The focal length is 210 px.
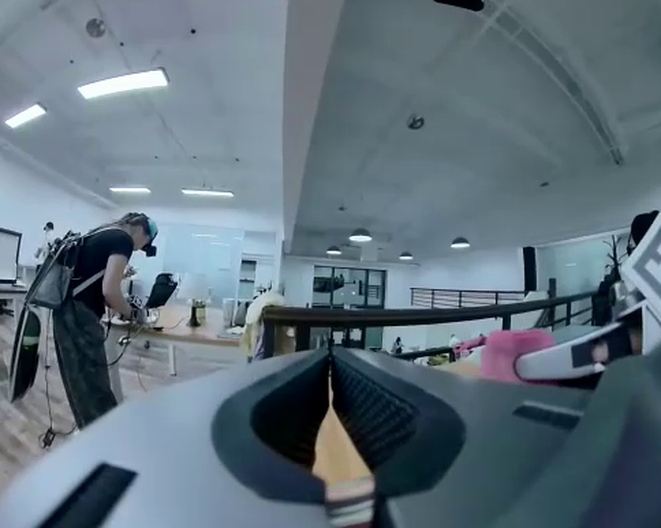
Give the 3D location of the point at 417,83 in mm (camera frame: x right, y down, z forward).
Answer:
(1081, -2170, 1863)

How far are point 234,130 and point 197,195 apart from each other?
8.478ft

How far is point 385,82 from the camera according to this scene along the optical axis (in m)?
1.910

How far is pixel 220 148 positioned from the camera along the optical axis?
3.480 m

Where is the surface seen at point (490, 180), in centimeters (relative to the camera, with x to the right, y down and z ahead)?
(347.7, -172.9, 357.3)

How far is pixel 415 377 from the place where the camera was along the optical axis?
71 mm

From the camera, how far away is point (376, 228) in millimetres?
6545

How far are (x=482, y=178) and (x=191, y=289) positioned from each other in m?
5.132

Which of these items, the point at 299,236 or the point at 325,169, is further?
the point at 299,236

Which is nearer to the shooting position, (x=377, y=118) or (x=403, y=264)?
(x=377, y=118)

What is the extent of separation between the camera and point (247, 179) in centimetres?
471.5

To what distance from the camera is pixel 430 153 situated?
312.5 centimetres

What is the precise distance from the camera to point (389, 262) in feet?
23.007

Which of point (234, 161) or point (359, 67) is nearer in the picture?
point (359, 67)

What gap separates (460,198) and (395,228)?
2355mm

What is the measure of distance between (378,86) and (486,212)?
15.957 feet

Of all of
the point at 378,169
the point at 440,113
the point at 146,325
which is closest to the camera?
the point at 146,325

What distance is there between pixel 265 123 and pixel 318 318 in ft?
11.407

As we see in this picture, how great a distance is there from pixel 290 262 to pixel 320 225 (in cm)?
161.7

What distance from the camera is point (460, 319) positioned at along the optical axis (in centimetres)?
106.2

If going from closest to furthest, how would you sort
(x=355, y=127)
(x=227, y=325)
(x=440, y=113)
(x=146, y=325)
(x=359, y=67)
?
1. (x=146, y=325)
2. (x=227, y=325)
3. (x=359, y=67)
4. (x=440, y=113)
5. (x=355, y=127)

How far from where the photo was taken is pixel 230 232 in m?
5.081

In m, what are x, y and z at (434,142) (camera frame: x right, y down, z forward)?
(1.743, -1.976, 2.847)
